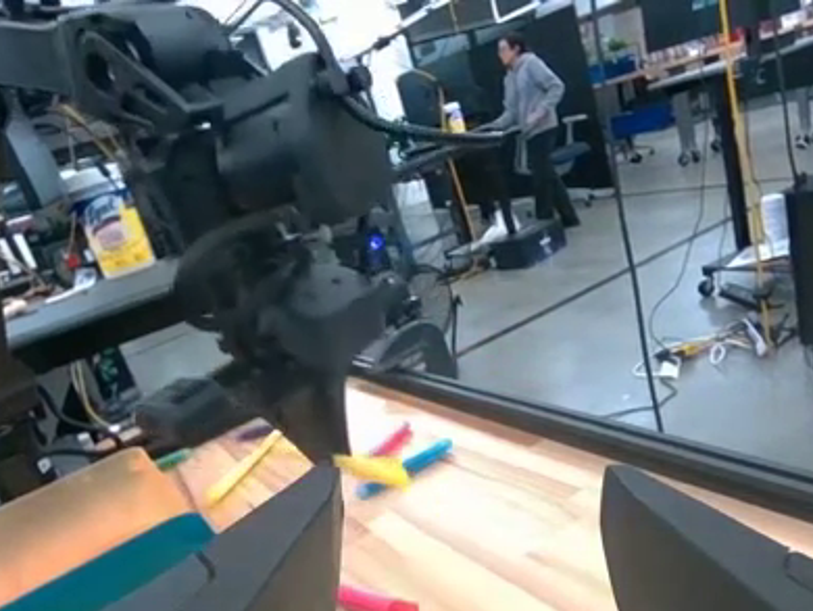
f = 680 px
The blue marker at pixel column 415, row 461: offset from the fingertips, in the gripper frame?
left 0.009 metres / down 0.197 metres / forward 0.389 metres
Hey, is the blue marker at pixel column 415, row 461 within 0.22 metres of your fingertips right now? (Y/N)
N
